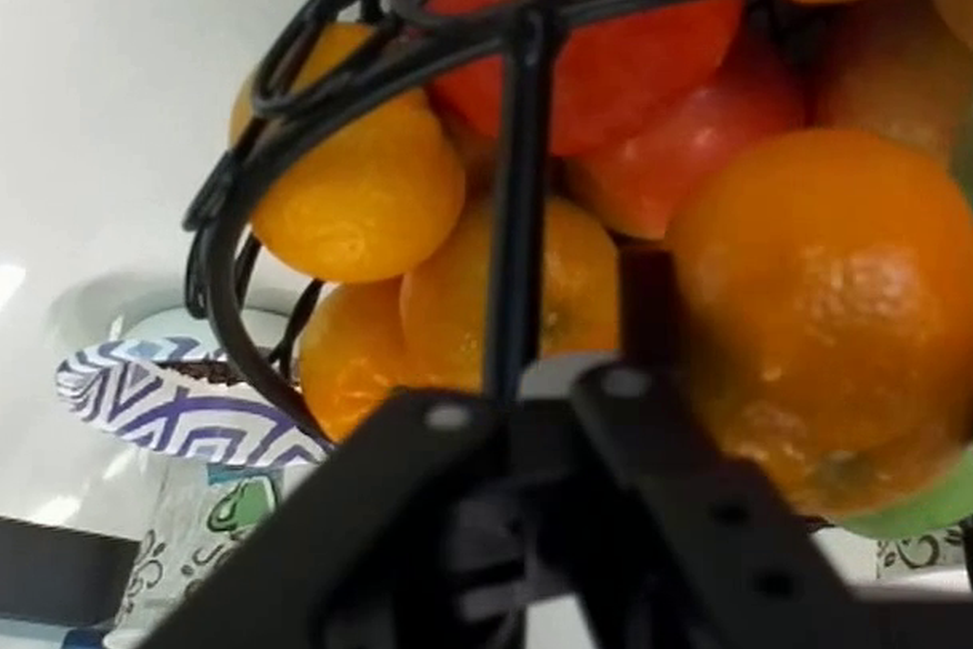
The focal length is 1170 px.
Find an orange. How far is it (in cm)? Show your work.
Position in the image: (825, 245)
Opposite edges: (808, 129), (866, 512)
Apparent span = √((866 − 808)² + (512 − 129)²) = 387 px
Actual span ≈ 5.3 cm
Depth = focal length × actual span ÷ apparent span = 1170 × 5.3 ÷ 387 = 16.0 cm
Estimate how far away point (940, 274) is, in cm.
15.0
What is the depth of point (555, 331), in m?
0.26
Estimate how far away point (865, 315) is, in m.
0.15
